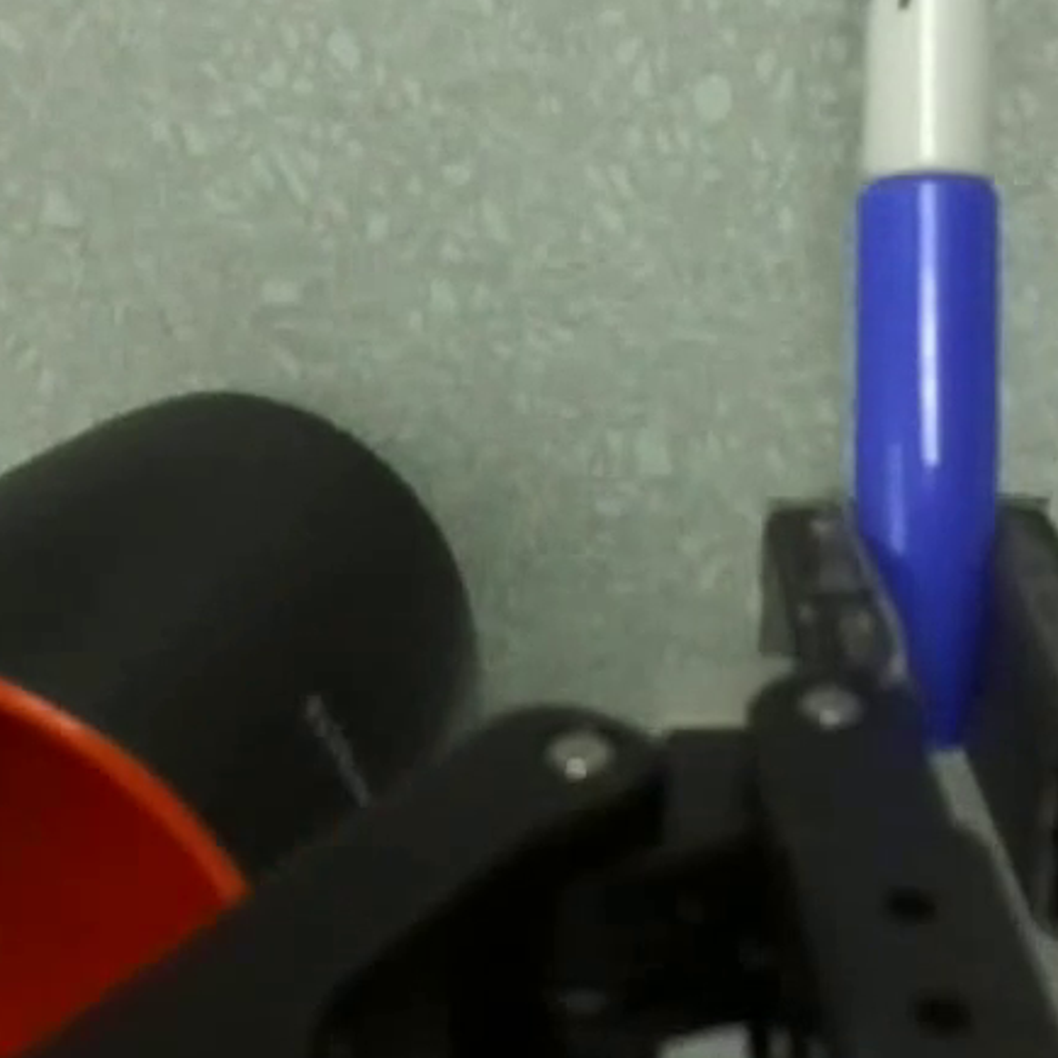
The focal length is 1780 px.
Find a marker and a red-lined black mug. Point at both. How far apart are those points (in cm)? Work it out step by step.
Marker: at (927, 200), depth ≈ 16.6 cm
Red-lined black mug: at (117, 682), depth ≈ 19.4 cm
Difference in the image plane ≈ 9.6 cm
Depth difference = 19.4 - 16.6 = 2.8 cm
Distance = √(difference in the image plane² + depth difference²) = √(9.6² + 2.8²) = 10.0 cm
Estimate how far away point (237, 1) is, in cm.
24.5
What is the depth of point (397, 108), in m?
0.24
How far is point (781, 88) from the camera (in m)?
0.23
